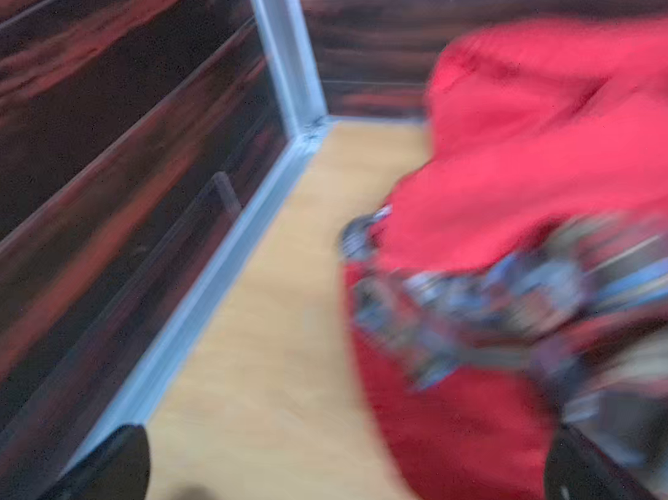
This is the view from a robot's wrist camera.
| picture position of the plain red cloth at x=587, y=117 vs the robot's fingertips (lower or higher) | higher |
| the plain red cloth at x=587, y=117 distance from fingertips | 0.33 metres |
